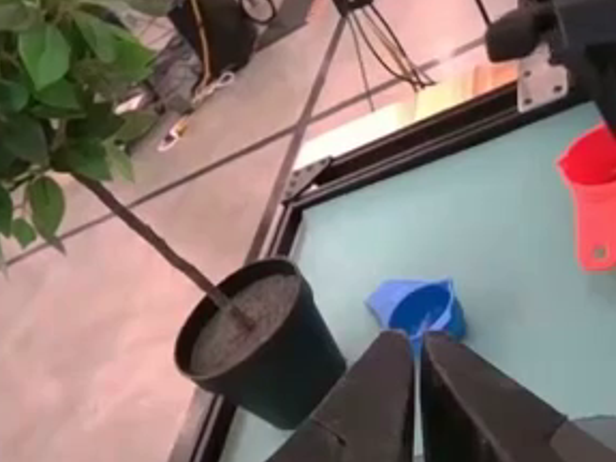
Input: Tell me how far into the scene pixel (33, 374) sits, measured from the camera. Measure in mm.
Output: 3333 mm
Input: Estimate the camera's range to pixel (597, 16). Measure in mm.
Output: 381 mm
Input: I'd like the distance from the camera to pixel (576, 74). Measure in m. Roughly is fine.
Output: 0.46 m
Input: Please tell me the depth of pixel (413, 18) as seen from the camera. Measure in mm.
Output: 3623 mm
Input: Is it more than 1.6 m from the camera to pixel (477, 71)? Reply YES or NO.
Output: NO
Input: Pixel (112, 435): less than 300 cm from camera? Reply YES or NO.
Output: YES
